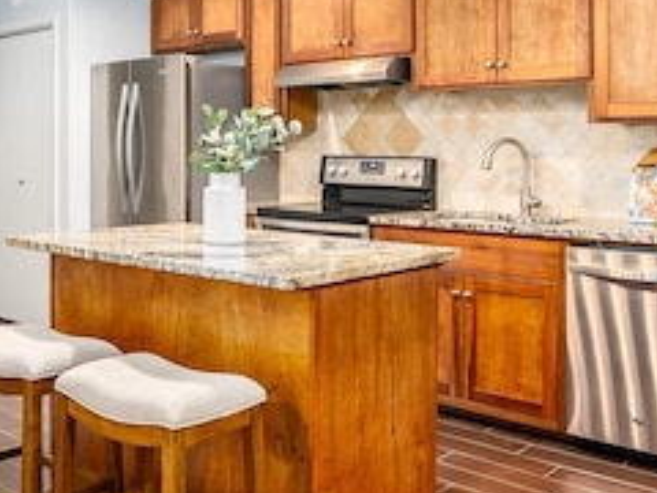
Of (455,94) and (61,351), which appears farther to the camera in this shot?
(455,94)

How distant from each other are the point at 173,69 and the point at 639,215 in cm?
251

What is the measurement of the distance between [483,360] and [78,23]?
3.25 m

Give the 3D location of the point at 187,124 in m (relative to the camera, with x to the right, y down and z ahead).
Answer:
(-0.79, -0.69, 4.62)

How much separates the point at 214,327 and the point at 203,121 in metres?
2.35

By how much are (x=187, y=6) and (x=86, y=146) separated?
3.62 feet

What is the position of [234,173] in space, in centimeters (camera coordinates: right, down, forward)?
(-30, -23, 264)

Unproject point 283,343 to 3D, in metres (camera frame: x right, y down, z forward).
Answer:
(-0.13, 0.25, 2.35)

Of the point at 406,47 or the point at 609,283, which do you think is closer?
the point at 609,283

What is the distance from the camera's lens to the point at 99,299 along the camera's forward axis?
2.88 m

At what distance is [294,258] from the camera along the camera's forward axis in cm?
240

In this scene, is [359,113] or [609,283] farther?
[359,113]

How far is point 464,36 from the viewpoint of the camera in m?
4.01

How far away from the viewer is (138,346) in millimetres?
2761

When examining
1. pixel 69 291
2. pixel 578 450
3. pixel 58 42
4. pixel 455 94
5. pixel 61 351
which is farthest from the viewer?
pixel 58 42

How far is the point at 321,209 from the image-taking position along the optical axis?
4.67 meters

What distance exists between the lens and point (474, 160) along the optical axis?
173 inches

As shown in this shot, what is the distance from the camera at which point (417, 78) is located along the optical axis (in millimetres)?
4160

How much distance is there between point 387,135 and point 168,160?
48.4 inches

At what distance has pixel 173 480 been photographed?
2007 millimetres

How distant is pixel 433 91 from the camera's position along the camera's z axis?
4.37 m

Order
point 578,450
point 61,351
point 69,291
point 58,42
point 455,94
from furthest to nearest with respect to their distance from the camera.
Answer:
point 58,42 > point 455,94 > point 578,450 > point 69,291 > point 61,351

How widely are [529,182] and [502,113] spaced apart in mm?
374
